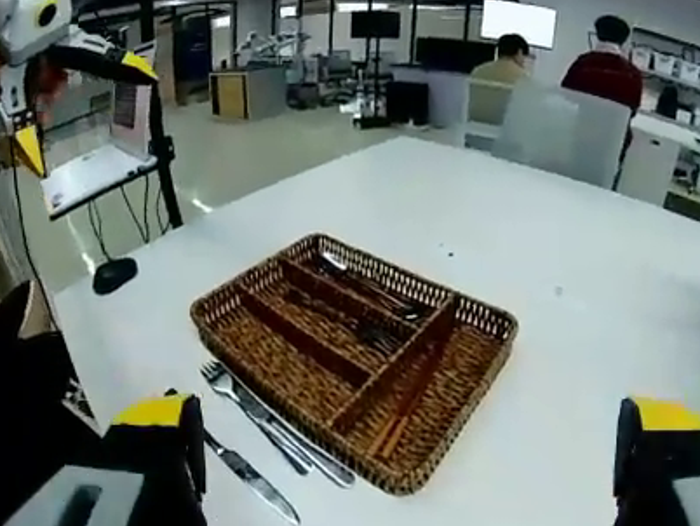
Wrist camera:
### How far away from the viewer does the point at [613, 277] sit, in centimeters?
Approximately 55.6 cm.

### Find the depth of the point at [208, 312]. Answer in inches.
Approximately 19.1 in.

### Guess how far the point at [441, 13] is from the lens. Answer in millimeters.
Approximately 4999 mm.

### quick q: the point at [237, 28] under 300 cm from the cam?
No.

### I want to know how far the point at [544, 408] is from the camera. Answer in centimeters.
Approximately 37.0 cm.

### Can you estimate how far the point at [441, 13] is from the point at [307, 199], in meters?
Approximately 5.986 m.

